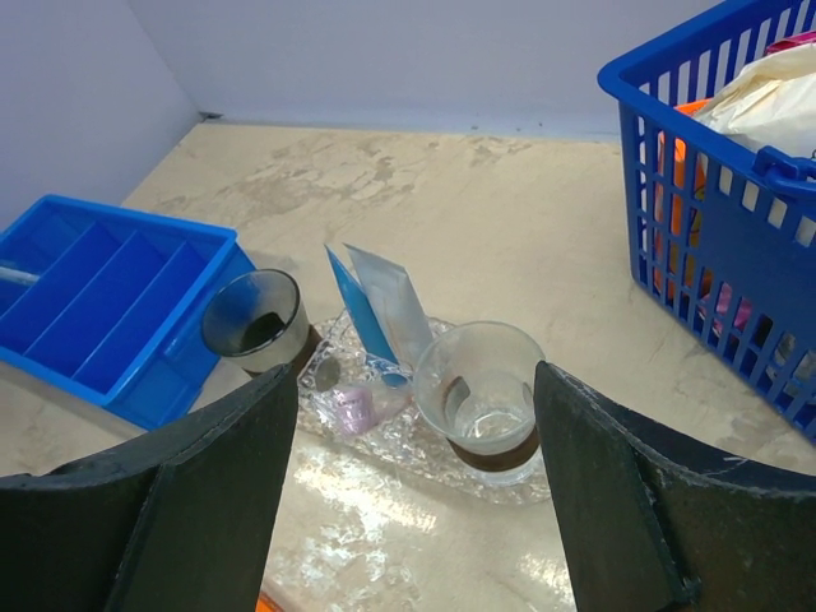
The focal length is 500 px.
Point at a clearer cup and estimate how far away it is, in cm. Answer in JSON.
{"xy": [474, 376], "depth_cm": 36.2}
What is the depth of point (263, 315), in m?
0.435
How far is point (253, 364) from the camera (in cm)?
37.5
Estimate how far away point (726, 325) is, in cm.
34.7
